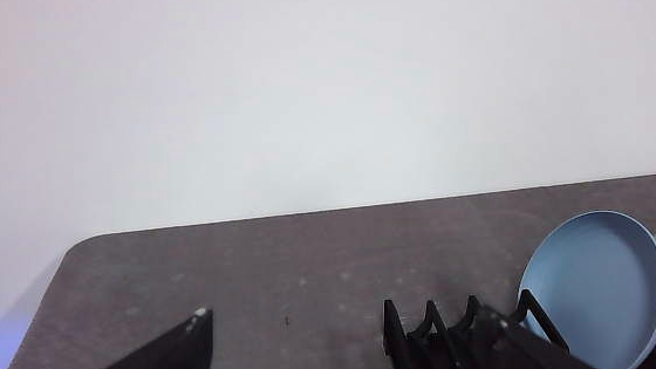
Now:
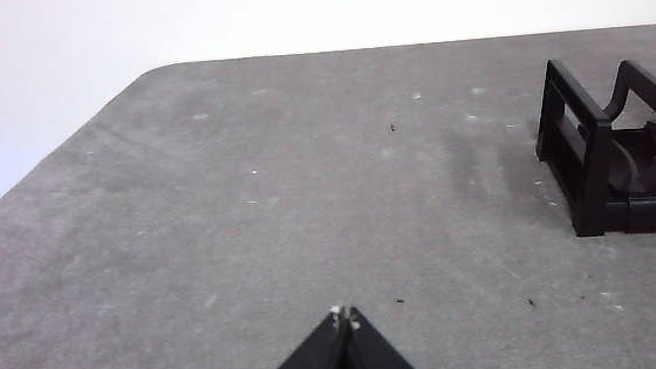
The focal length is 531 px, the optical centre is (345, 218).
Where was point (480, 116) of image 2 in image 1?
[347, 306]
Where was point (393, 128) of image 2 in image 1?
[287, 320]
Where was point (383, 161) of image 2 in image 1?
[282, 359]
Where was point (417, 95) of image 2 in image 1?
[302, 280]
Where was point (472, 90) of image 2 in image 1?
[341, 275]
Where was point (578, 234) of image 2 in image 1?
out of view
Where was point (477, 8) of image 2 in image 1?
[342, 188]
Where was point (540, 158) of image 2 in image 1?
[386, 353]
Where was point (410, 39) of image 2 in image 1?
[293, 209]
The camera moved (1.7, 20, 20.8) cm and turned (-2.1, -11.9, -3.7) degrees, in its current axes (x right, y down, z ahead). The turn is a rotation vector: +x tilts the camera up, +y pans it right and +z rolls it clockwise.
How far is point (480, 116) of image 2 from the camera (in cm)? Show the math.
Match in image 1: (347, 306)
Lens distortion: small
Corrected for the turn = (347, 306) rotated by (2.1, 11.9, 3.7) degrees = (453, 291)
Disparity in y = 291 - 116 = 175 px
Pixels from centre = 291 - 218 = 73 px
Depth = (focal length * move down - pixels from centre * move ahead) / disparity = (531 * 20 - 73 * 20.8) / 175 = (10620 - 1518.4) / 175 = 9101.6 / 175 = 52.0 cm
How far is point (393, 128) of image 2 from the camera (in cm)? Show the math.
Match in image 1: (287, 320)
Lens distortion: small
Corrected for the turn = (287, 320) rotated by (2.1, 11.9, 3.7) degrees = (392, 299)
Disparity in y = 299 - 128 = 171 px
Pixels from centre = 299 - 218 = 81 px
Depth = (focal length * move down - pixels from centre * move ahead) / disparity = (531 * 20 - 81 * 20.8) / 171 = (10620 - 1684.8) / 171 = 8935.2 / 171 = 52.3 cm
